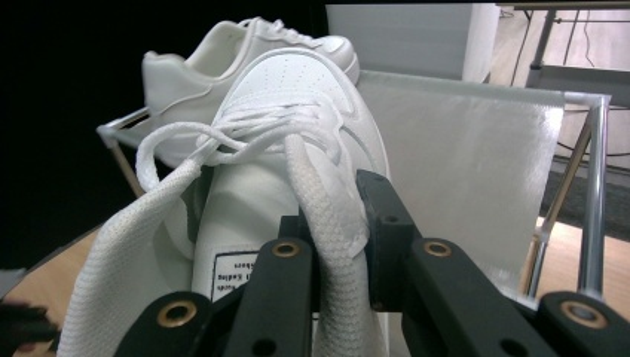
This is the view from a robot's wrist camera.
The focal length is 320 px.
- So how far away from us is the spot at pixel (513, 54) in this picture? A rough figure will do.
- roughly 249 cm
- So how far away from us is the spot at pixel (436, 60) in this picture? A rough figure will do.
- roughly 159 cm
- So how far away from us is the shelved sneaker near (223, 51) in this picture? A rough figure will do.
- roughly 31 cm
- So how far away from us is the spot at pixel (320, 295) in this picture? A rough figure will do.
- roughly 8 cm
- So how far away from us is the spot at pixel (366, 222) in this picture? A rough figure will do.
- roughly 9 cm
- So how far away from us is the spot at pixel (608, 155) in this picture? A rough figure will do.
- roughly 147 cm
